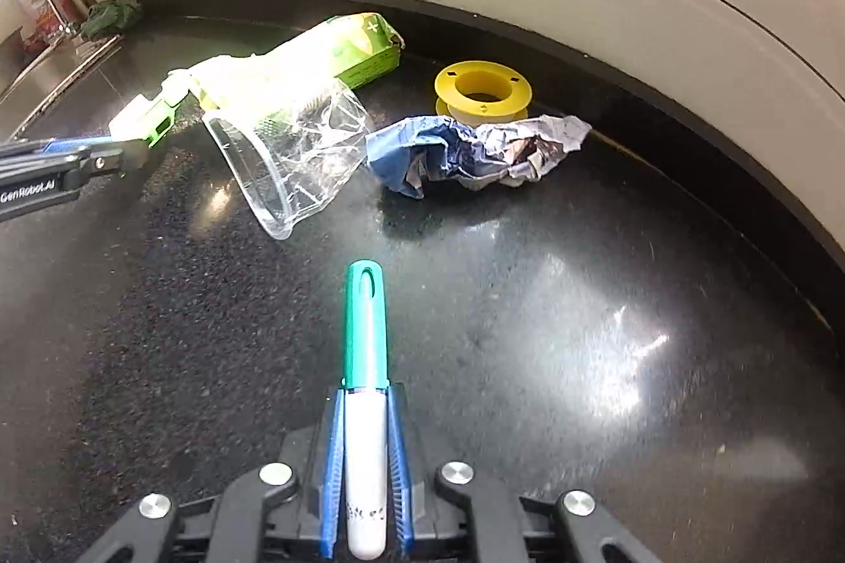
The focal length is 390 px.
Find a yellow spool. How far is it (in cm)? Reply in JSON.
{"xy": [500, 89], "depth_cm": 20.0}
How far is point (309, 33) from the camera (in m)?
0.197
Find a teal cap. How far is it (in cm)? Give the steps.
Pixel: (365, 361)
Edge pixels: (344, 324), (385, 324)
Size in the image = 385 − 344 = 41 px
Physical size ≈ 1.4 cm
Depth = focal length × physical size ÷ size in the image = 390 × 1.4 ÷ 41 = 13.3 cm
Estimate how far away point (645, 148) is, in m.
0.173
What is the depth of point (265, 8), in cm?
28.6
